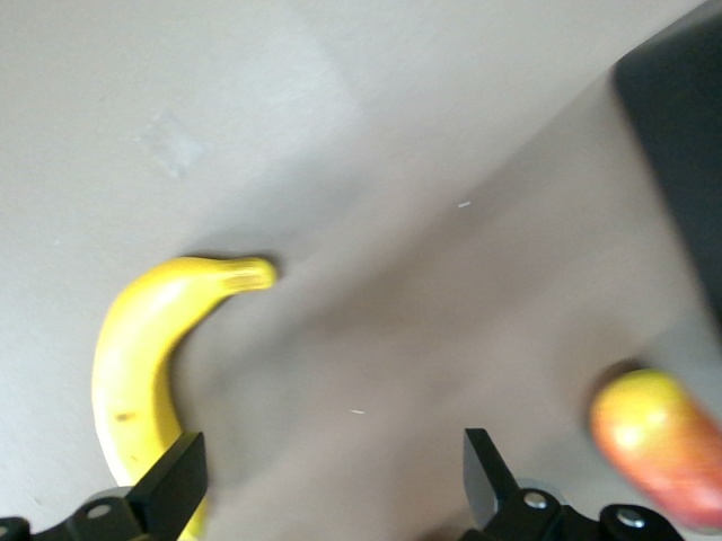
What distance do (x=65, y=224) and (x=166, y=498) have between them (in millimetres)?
182

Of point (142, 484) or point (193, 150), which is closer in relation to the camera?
point (142, 484)

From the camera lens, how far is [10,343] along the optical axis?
0.835ft

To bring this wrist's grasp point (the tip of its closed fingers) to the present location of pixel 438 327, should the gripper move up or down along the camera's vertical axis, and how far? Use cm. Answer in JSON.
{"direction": "up", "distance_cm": 3.1}

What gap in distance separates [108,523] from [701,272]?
0.31 m

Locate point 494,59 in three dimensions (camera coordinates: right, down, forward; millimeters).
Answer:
(67, -111, 223)

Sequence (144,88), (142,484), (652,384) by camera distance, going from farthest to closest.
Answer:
(652,384) → (144,88) → (142,484)

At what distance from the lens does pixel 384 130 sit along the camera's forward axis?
231 mm

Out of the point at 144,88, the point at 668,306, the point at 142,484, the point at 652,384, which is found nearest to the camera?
the point at 142,484

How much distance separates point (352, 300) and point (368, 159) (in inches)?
3.17

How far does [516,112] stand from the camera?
0.760 ft

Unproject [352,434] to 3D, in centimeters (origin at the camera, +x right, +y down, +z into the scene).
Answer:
(-0.8, 10.4, 28.4)

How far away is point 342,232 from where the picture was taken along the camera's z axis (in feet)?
0.81

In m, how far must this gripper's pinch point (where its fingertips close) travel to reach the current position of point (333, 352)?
0.10

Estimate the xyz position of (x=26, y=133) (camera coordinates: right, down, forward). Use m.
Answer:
(-0.173, -0.073, 0.222)

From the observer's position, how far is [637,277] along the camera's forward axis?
263mm

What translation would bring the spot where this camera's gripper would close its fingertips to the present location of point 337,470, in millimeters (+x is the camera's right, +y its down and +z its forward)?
(-8, 69, 127)

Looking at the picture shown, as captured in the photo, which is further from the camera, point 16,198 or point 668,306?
point 668,306

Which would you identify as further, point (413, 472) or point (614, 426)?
point (413, 472)

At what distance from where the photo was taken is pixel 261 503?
0.974 feet

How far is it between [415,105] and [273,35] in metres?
0.08

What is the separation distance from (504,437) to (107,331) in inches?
9.80

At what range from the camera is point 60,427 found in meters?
0.27

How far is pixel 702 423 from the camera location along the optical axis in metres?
0.24

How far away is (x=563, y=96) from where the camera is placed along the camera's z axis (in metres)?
0.23

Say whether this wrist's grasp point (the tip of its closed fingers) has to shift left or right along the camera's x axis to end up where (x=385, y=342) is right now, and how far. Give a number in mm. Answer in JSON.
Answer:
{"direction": "right", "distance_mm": 23}

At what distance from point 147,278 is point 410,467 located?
0.20 meters
